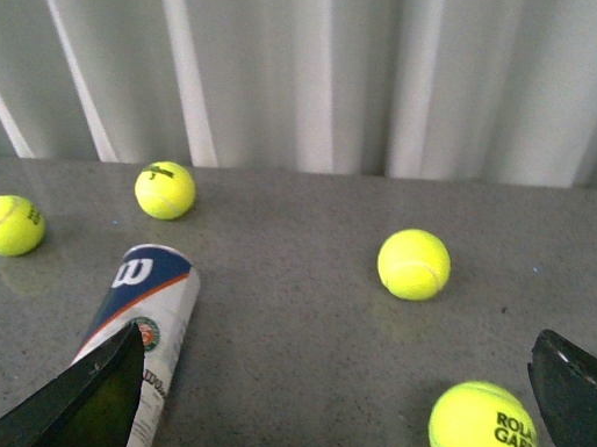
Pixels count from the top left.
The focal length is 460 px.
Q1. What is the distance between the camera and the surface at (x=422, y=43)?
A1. about 52.4 cm

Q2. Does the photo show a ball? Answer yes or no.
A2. yes

